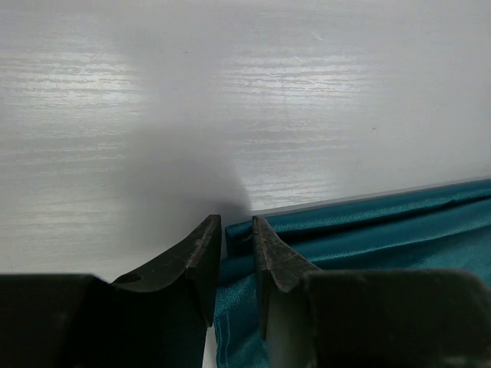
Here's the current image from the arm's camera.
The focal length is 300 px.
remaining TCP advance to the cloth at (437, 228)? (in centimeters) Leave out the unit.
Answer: 1.3
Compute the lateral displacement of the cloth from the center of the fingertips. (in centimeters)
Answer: right: 12.2
